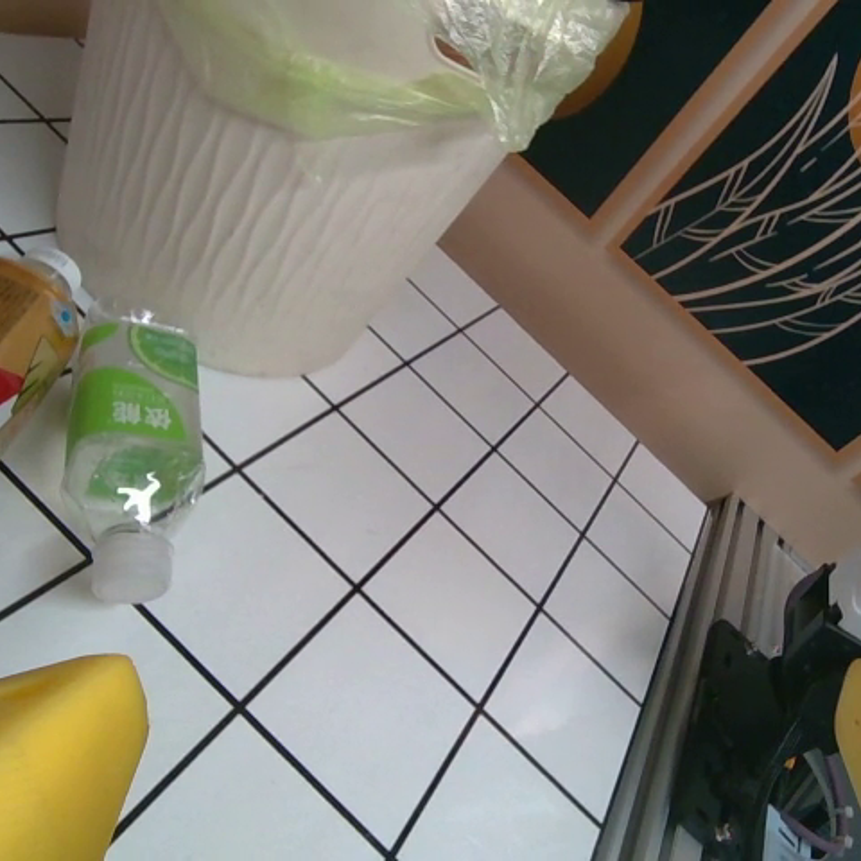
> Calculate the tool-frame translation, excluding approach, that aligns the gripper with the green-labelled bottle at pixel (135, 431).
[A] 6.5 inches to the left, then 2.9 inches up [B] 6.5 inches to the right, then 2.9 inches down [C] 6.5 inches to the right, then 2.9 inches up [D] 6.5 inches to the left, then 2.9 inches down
[D] 6.5 inches to the left, then 2.9 inches down
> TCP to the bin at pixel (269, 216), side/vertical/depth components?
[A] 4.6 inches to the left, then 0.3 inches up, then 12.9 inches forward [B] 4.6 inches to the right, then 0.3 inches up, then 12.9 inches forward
[A] 4.6 inches to the left, then 0.3 inches up, then 12.9 inches forward
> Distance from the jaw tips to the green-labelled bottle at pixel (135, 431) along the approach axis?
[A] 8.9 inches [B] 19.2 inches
[A] 8.9 inches
